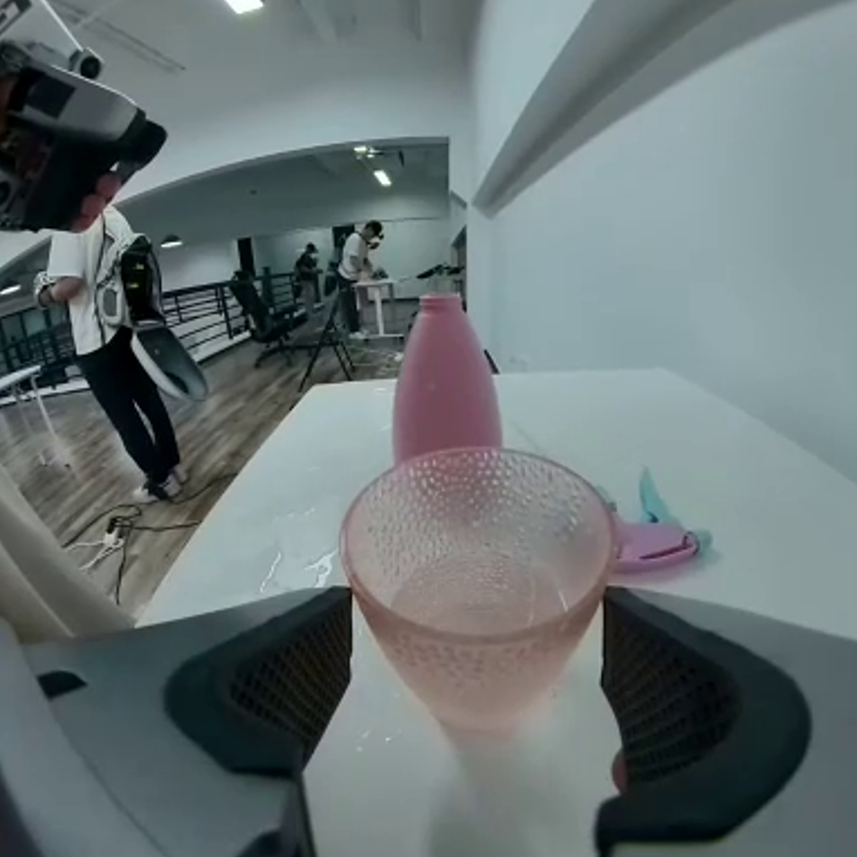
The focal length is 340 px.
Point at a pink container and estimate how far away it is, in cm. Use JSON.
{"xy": [447, 409], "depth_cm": 21.7}
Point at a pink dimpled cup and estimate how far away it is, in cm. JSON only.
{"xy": [478, 557], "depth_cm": 12.4}
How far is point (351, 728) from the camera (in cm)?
11.7
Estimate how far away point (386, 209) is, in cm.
419.3
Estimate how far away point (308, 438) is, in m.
0.36
